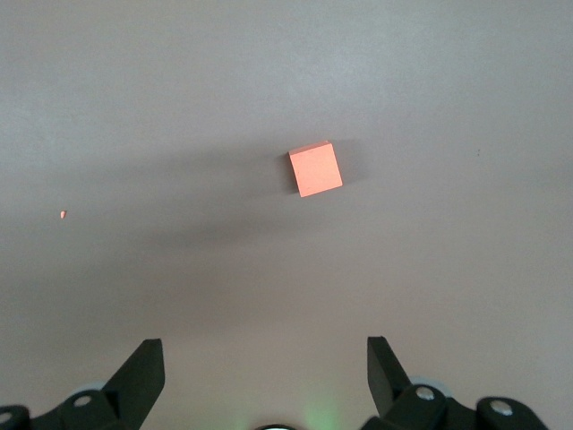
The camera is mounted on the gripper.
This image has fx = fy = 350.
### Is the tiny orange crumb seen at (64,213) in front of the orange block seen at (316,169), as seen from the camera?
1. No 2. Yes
1

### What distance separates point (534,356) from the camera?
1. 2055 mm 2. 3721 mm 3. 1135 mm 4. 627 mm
4

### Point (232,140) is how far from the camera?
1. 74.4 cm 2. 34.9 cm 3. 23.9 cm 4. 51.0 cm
4

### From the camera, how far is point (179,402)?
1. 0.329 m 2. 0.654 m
2

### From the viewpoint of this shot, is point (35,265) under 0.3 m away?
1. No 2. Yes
1

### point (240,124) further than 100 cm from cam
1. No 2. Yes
1

